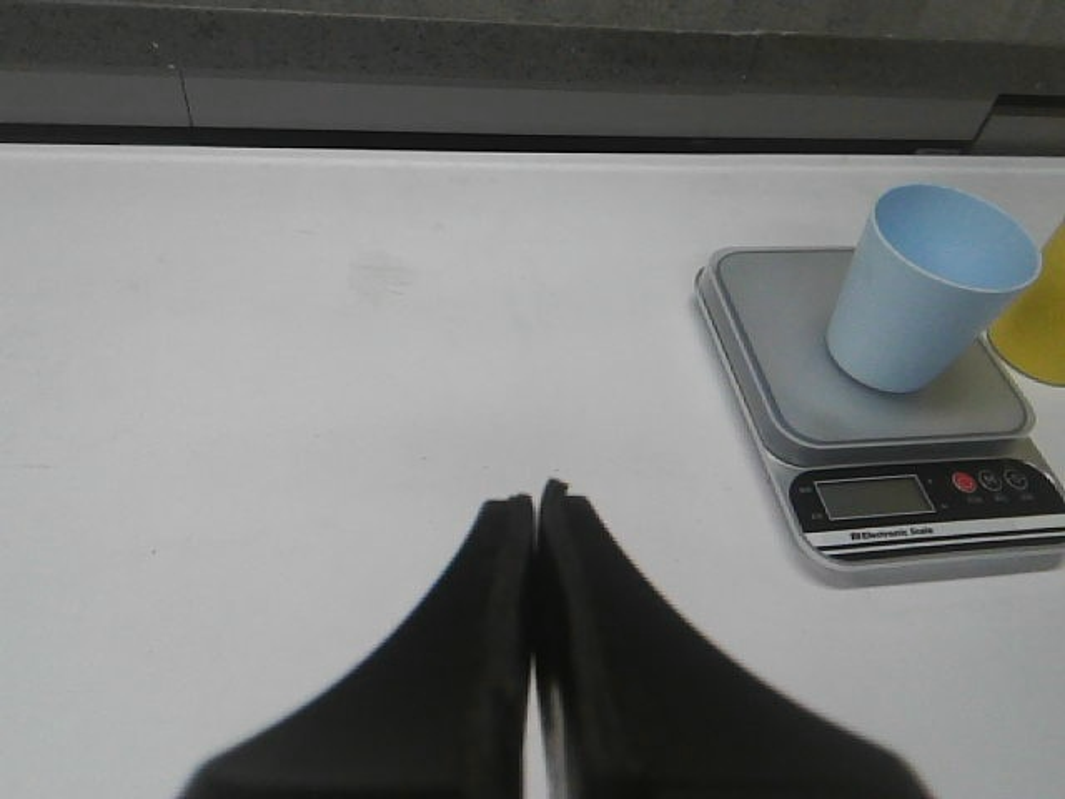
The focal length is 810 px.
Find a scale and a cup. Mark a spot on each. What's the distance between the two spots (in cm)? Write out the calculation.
Scale: at (929, 475), depth ≈ 40.2 cm
Cup: at (941, 258), depth ≈ 40.9 cm
Difference in the image plane ≈ 10.7 cm
Depth difference = 40.9 - 40.2 = 0.7 cm
Total distance = √(difference in the image plane² + depth difference²) = √(10.7² + 0.7²) = 10.7 cm
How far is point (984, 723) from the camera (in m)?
0.343
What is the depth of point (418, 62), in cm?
52.5
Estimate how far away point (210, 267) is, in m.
0.477
